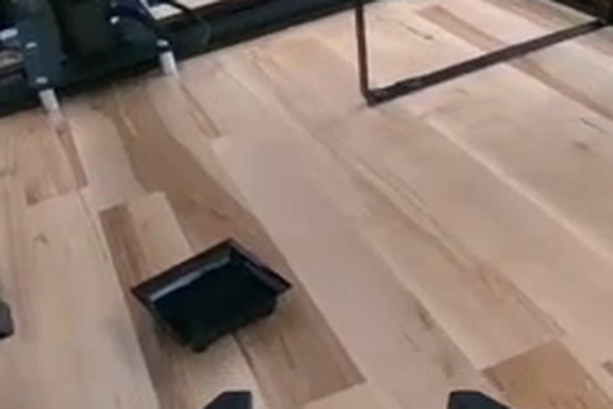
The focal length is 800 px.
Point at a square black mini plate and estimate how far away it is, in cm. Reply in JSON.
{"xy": [212, 295], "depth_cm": 39.8}
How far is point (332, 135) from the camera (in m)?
0.54
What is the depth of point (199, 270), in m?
0.41
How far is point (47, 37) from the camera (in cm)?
70.7
